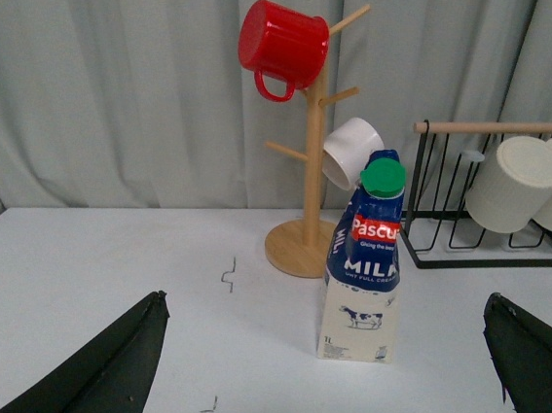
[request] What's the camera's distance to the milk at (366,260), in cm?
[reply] The milk at (366,260) is at a depth of 29.8cm.
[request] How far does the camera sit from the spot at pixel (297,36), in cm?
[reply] From the viewpoint of this photo, the spot at pixel (297,36) is 36.6cm away.
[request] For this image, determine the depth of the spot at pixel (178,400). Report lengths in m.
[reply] In camera coordinates, the spot at pixel (178,400) has a depth of 0.352m.
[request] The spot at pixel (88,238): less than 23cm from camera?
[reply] no
